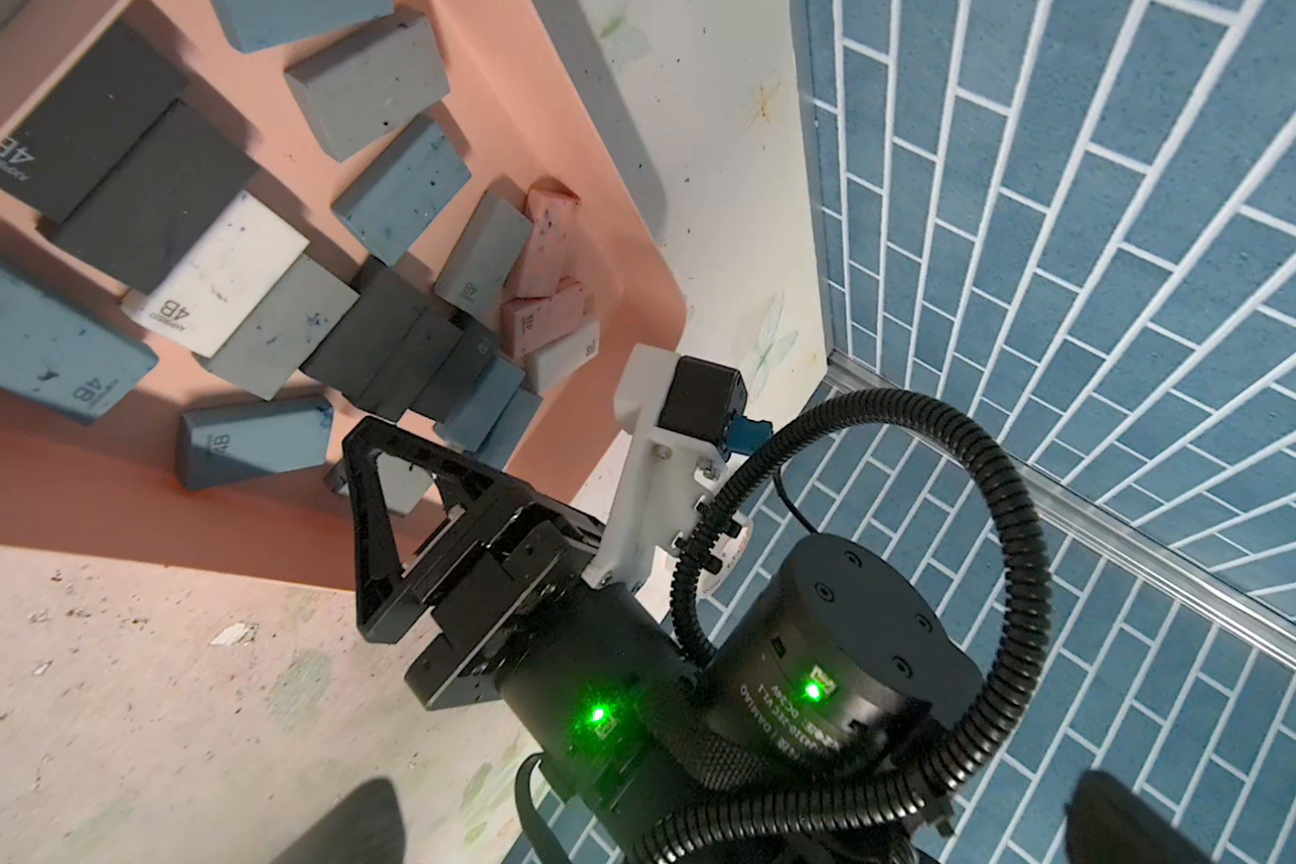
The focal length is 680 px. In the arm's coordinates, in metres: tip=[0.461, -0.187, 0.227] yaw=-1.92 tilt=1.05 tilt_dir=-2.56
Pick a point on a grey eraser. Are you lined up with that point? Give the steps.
Grey eraser: pixel (364, 83)
Spot straight below the gripper: (33, 194)
Offset right in the picture ~ 0.080 m
Offset up in the picture ~ -0.017 m (measured parallel to the ground, though from here the point appears above the landing spot)
Picture right, in the arm's axes = (cos(yaw), sin(yaw)) = (cos(-1.92), sin(-1.92)) = (-0.342, -0.940)
Picture up, in the arm's axes = (-sin(yaw), cos(yaw)) = (0.940, -0.342)
Move = offset right * picture right + offset up * picture up = 0.080 * (-0.342, -0.940) + (-0.017) * (0.940, -0.342) = (-0.043, -0.069) m
Goal = tip + move = (0.461, -0.187) + (-0.043, -0.069) = (0.418, -0.256) m
Length of the move = sqrt((-0.043)**2 + (-0.069)**2) = 0.081 m
Lined up (within 0.02 m)? 0.081 >= 0.02, so no
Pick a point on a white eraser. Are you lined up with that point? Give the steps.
White eraser: pixel (249, 246)
Spot straight below the gripper: (33, 194)
Offset right in the picture ~ 0.027 m
Offset up in the picture ~ -0.037 m
Picture right, in the arm's axes = (cos(yaw), sin(yaw)) = (cos(-1.92), sin(-1.92)) = (-0.342, -0.940)
Picture up, in the arm's axes = (-sin(yaw), cos(yaw)) = (0.940, -0.342)
Move = offset right * picture right + offset up * picture up = 0.027 * (-0.342, -0.940) + (-0.037) * (0.940, -0.342) = (-0.044, -0.013) m
Goal = tip + move = (0.461, -0.187) + (-0.044, -0.013) = (0.417, -0.200) m
Length of the move = sqrt((-0.044)**2 + (-0.013)**2) = 0.046 m
Lined up (within 0.02 m)? 0.046 >= 0.02, so no
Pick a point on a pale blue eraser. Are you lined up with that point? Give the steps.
Pale blue eraser: pixel (410, 183)
Spot straight below the gripper: (33, 194)
Offset right in the picture ~ 0.078 m
Offset up in the picture ~ -0.051 m
Picture right, in the arm's axes = (cos(yaw), sin(yaw)) = (cos(-1.92), sin(-1.92)) = (-0.342, -0.940)
Picture up, in the arm's axes = (-sin(yaw), cos(yaw)) = (0.940, -0.342)
Move = offset right * picture right + offset up * picture up = 0.078 * (-0.342, -0.940) + (-0.051) * (0.940, -0.342) = (-0.075, -0.056) m
Goal = tip + move = (0.461, -0.187) + (-0.075, -0.056) = (0.386, -0.243) m
Length of the move = sqrt((-0.075)**2 + (-0.056)**2) = 0.094 m
Lined up (within 0.02 m)? 0.094 >= 0.02, so no
